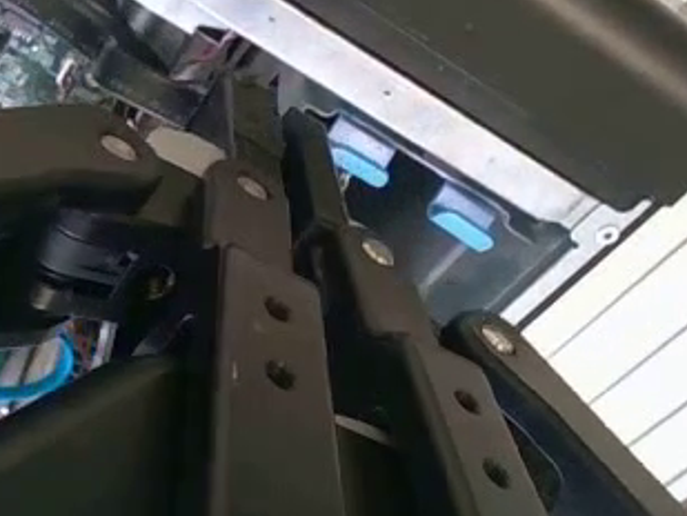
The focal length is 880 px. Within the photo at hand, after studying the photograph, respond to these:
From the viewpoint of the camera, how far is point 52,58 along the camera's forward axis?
32.6cm

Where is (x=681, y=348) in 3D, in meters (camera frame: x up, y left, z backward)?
(-0.043, -0.164, -0.458)

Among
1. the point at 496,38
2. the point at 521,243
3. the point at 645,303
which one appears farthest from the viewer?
the point at 645,303

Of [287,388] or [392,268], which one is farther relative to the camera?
[392,268]

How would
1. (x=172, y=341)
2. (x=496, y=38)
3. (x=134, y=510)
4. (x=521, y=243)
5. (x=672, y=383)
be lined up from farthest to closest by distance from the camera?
(x=672, y=383), (x=521, y=243), (x=496, y=38), (x=172, y=341), (x=134, y=510)

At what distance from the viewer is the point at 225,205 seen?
0.361 feet

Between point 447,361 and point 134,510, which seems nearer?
point 134,510

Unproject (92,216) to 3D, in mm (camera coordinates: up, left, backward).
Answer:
(5, 30, -102)

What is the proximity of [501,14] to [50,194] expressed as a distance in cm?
10.6

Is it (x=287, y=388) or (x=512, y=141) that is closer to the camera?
(x=287, y=388)

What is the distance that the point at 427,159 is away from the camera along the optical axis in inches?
8.08

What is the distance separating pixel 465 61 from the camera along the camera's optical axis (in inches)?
6.93

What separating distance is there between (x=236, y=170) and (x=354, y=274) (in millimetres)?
22

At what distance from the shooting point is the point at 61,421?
0.245 feet

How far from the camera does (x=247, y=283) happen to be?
0.309 feet

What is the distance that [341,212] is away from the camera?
0.132m

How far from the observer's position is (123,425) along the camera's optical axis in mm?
78

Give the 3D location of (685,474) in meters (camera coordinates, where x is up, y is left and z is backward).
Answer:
(-0.117, -0.185, -0.518)

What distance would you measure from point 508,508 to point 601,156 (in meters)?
0.122

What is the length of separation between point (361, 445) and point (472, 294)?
0.146 meters

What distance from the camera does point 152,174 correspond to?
10.8 cm

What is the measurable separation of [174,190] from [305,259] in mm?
23

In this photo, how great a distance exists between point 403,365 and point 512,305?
122 millimetres
